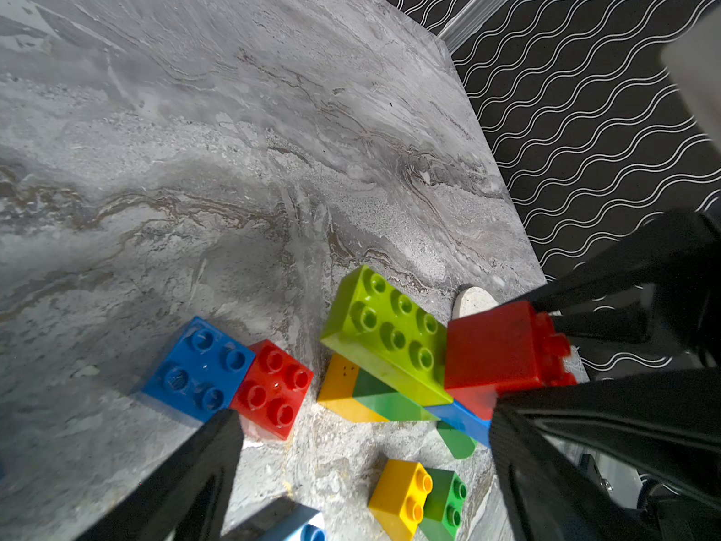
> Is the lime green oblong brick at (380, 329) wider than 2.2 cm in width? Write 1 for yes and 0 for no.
1
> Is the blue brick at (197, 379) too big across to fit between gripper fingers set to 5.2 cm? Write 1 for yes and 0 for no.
0
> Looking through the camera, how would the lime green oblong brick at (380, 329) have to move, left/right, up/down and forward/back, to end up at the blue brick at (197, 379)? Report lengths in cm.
left 7.5; down 1.8; back 0.3
